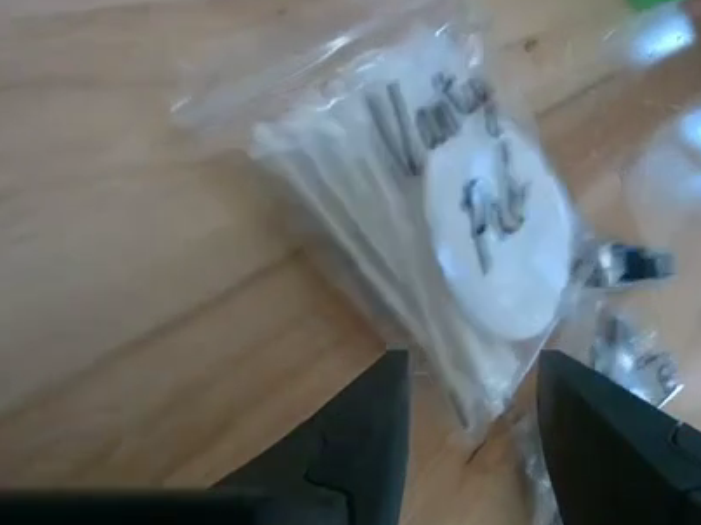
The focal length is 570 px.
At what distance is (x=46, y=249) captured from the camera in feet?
0.31

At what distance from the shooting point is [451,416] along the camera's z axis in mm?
138

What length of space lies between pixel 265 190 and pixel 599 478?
0.08 meters

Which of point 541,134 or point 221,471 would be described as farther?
point 541,134

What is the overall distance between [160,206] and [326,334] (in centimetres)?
4.1

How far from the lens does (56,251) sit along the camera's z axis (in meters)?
0.10

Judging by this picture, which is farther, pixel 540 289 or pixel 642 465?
pixel 540 289

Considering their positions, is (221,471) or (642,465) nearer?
(642,465)

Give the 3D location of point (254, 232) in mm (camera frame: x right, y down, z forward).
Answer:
(-18, -6, 116)

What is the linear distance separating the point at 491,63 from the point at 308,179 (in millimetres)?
102

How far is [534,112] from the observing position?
0.19m

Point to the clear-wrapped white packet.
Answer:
(428, 230)

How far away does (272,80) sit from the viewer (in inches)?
4.97

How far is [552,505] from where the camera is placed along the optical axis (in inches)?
6.07

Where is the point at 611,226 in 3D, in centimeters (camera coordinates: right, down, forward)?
(10.2, -1.4, 21.0)

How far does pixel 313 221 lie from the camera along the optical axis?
0.408 feet

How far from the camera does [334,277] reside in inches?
4.94

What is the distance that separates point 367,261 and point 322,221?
0.039ft
